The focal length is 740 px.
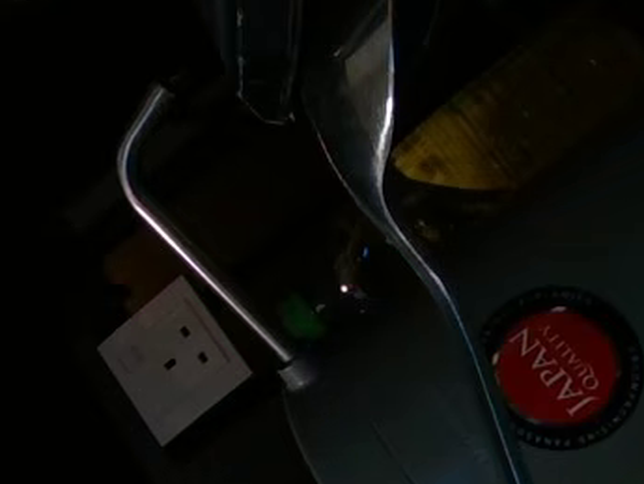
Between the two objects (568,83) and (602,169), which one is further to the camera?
(568,83)

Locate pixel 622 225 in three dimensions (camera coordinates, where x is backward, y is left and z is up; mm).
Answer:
(-219, -85, 5)

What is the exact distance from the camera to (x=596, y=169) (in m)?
0.230

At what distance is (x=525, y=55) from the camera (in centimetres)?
38.0

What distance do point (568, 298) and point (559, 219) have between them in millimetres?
24

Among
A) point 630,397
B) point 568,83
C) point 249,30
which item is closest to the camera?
point 249,30

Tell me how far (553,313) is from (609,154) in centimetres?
5.3

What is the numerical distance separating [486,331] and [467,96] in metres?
0.200

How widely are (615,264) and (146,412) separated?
1.153 feet

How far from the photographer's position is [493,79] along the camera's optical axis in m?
0.385

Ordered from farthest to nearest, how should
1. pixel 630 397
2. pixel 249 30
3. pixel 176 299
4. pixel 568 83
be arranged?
pixel 176 299 → pixel 568 83 → pixel 630 397 → pixel 249 30

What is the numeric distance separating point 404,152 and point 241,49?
13.12 inches

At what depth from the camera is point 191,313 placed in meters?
0.481

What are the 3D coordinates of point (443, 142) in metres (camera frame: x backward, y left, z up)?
(-0.397, -0.063, 0.053)

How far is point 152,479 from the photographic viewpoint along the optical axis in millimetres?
501

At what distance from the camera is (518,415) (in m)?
0.214

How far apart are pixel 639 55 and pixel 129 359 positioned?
0.351 m

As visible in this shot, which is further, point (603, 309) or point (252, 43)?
point (603, 309)

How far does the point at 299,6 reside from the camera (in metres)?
0.073

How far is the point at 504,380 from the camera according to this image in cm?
21.6

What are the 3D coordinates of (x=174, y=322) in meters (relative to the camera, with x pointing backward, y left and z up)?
(-0.484, 0.098, -0.053)

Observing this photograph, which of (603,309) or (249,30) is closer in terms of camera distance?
(249,30)

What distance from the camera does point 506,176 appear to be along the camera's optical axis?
39.3cm
